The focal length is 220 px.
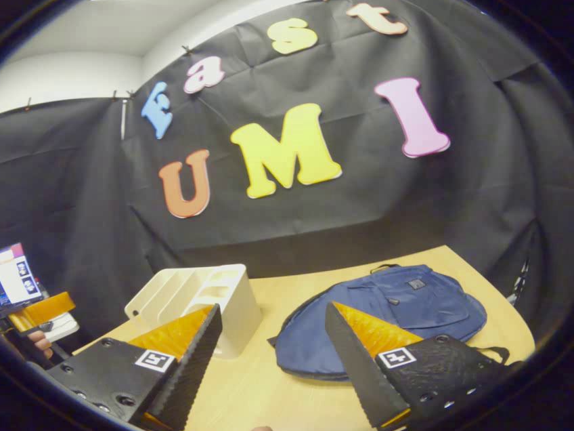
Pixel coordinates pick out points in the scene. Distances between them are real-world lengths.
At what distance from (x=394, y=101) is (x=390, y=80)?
111mm

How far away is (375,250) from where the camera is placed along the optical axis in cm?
75.2

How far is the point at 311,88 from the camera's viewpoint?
76.2 cm

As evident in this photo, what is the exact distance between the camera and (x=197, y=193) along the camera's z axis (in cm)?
99.7

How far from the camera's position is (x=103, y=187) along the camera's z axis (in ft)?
3.50

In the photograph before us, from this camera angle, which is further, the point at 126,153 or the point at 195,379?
the point at 126,153

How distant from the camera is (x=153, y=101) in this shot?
1083 mm

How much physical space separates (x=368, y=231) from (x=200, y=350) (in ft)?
2.42

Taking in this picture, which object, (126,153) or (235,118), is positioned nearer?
(235,118)

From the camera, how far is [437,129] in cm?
61.0

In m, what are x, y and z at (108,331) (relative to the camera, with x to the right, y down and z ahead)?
(-1.063, 0.791, 0.827)

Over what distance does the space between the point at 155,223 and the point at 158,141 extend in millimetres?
548

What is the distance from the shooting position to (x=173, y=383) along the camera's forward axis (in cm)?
5.1

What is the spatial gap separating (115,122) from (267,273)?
1727 mm

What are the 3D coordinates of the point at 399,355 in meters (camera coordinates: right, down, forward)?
(0.051, 0.066, 0.068)

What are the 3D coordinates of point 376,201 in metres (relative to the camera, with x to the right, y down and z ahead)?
(0.307, -0.057, 0.724)

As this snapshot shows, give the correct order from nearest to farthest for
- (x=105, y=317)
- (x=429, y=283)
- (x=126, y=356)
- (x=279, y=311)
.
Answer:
(x=126, y=356)
(x=429, y=283)
(x=279, y=311)
(x=105, y=317)

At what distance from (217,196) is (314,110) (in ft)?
1.92

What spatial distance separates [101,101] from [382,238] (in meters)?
2.21

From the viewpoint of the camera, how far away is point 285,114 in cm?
81.1

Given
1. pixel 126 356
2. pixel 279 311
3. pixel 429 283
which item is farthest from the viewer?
pixel 279 311

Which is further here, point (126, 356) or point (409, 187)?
point (409, 187)

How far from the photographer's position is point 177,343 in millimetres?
82
